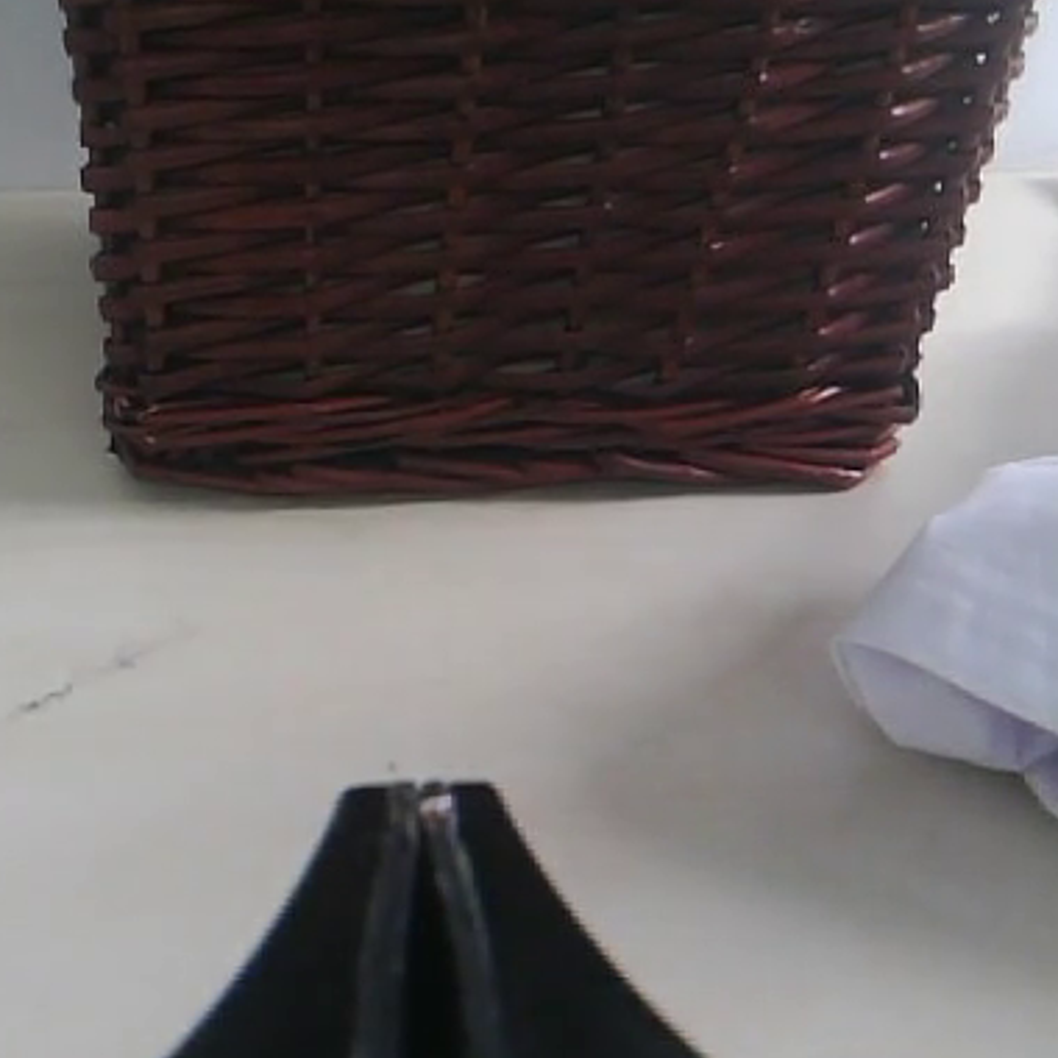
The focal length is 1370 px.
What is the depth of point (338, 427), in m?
0.44
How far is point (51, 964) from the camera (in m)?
0.30
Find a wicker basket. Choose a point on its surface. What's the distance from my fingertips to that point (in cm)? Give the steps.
Where the fingertips would meet: pixel (421, 885), depth: about 12.0 cm
Wicker basket: pixel (516, 193), depth: about 40.0 cm
Forward = object depth - fingertip depth = 40.0 - 12.0 = 28.0 cm
Right of the fingertips: about 3.2 cm
Down from the fingertips: about -12.7 cm
Total distance = sqrt(forward^2 + right^2 + down^2) = sqrt(28.0^2 + 3.2^2 + (-12.7)^2) = 30.9 cm
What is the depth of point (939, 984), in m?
0.31
